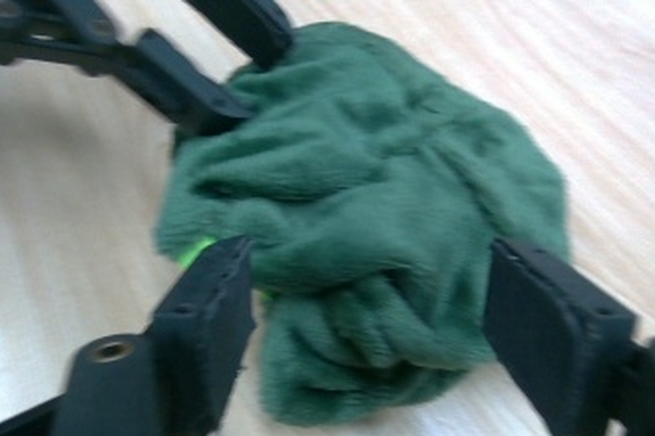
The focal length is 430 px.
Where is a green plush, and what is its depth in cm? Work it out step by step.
Position in the image: (377, 174)
Endpoints: (259, 69), (467, 371)
Span in pixels = sqrt((467 - 259)^2 + (371 - 69)^2) = 367 px
Physical span ≈ 12.6 cm
Distance from the camera = focal length * physical span / span in pixels = 430 * 12.6 / 367 = 14.8 cm
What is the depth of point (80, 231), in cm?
18.6
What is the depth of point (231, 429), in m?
0.149
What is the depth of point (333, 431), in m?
0.149
